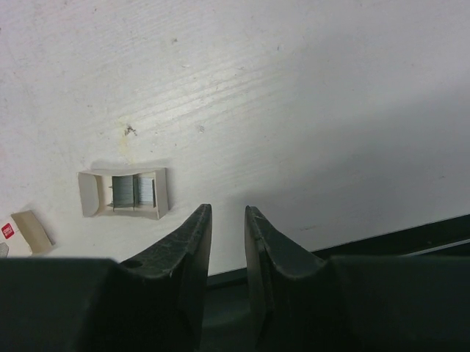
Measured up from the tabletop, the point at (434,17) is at 0.0 cm.
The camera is 17.2 cm above the tabletop.
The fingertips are 3.0 cm off the tabletop.
